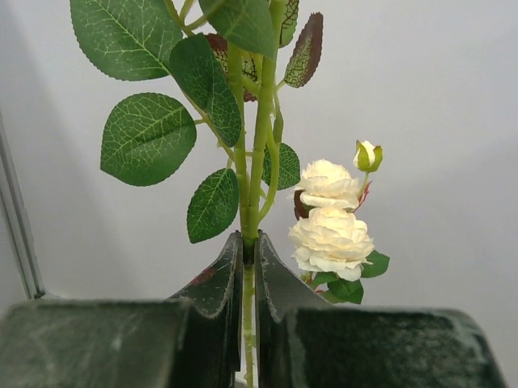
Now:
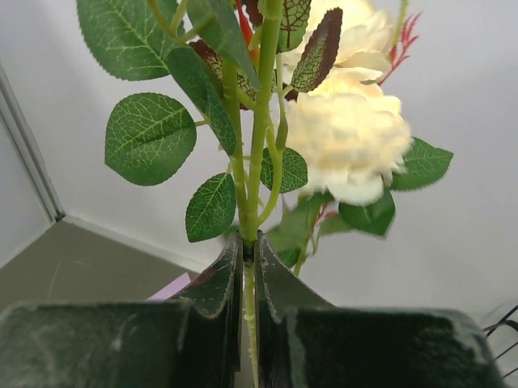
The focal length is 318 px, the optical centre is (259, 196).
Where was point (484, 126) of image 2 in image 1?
[417, 227]
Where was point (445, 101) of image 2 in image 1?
[384, 207]
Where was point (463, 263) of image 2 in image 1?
hidden
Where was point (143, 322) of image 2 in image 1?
on the gripper
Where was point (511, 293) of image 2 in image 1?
hidden
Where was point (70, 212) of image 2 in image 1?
[50, 291]
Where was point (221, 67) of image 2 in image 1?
moved
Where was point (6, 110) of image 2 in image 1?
[8, 195]
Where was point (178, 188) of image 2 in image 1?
[160, 271]
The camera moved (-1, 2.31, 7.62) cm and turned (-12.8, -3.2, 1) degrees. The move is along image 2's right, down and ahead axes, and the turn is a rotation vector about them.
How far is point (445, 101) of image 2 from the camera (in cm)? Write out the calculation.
Same point in image 1: (384, 207)
Lens distortion: small
With the camera's turn undone = (384, 207) rotated by (12.8, 3.2, -1) degrees = (407, 132)
Parallax in x = 407 - 445 = -38 px
Pixels from centre = 407 - 259 = 148 px
Depth = (focal length * move right - pixels from centre * move ahead) / parallax = (318 * (-1) - 148 * 7.62) / (-38) = (-318 - 1127.76) / (-38) = -1445.76 / (-38) = 38.0 cm
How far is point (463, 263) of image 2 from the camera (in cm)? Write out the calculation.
Same point in image 1: hidden, so can't triangulate
Depth ≈ 49.9 cm
